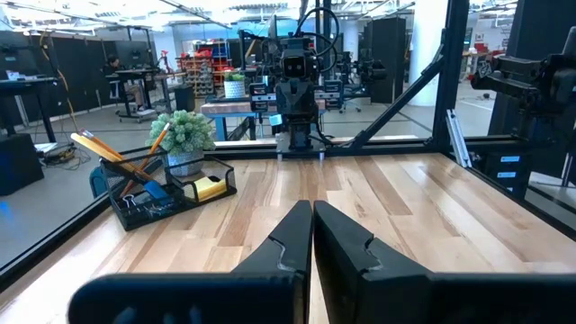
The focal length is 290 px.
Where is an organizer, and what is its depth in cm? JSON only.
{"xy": [142, 210], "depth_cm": 48.8}
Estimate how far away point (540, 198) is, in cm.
219.6
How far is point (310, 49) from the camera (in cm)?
63.4
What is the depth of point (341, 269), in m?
0.071
